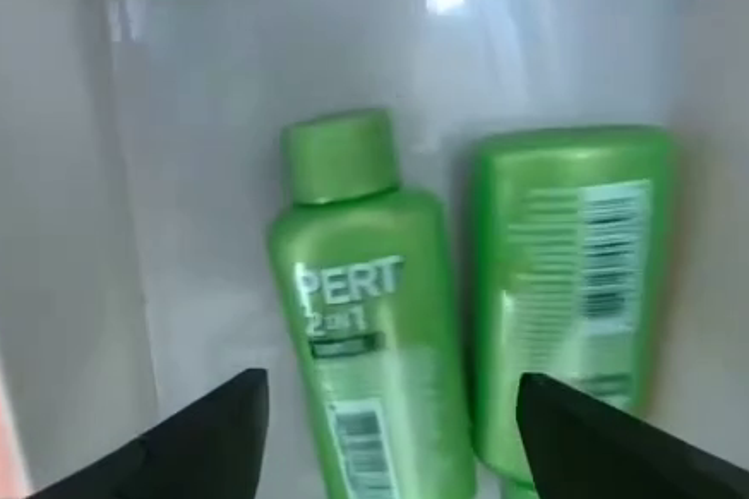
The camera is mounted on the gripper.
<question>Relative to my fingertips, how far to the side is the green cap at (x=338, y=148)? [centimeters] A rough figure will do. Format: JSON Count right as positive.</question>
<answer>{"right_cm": -1}</answer>
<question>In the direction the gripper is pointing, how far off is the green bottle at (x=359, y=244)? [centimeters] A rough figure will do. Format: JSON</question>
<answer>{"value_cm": 1}</answer>
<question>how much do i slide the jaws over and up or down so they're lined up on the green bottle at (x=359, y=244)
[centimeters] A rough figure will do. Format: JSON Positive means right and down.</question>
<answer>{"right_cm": -1, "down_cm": -3}</answer>
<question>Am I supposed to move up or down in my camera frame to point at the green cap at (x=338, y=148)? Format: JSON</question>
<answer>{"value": "up"}</answer>
